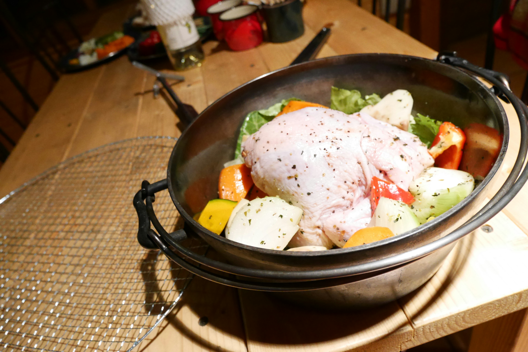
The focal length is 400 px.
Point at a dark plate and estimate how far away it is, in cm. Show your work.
Pixel: (80, 67)
Endpoints: (59, 66), (134, 41)
Size in the image = √((134 - 59)² + (66 - 41)²) = 79 px
Real size ≈ 20.4 cm
Distance from the camera = focal length · real size / size in the image = 400 · 20.4 / 79 = 103.3 cm
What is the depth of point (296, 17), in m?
0.796
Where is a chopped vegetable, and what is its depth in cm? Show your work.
Pixel: (264, 223)
Endpoints: (225, 229), (302, 215)
Size in the image = √((302 - 225)² + (229 - 215)²) = 78 px
Real size ≈ 7.2 cm
Distance from the camera = focal length · real size / size in the image = 400 · 7.2 / 78 = 36.9 cm
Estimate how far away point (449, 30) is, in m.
1.316
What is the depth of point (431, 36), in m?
1.236
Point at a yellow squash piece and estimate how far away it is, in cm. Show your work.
Pixel: (368, 236)
Endpoints: (343, 246), (390, 230)
Size in the image = √((390 - 343)² + (246 - 230)²) = 50 px
Real size ≈ 4.2 cm
Distance from the camera = focal length · real size / size in the image = 400 · 4.2 / 50 = 33.6 cm
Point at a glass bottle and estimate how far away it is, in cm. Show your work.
Pixel: (182, 44)
Endpoints: (174, 23), (191, 66)
Size in the image = √((191 - 174)² + (66 - 23)²) = 46 px
Real size ≈ 9.6 cm
Distance from the camera = focal length · real size / size in the image = 400 · 9.6 / 46 = 83.5 cm
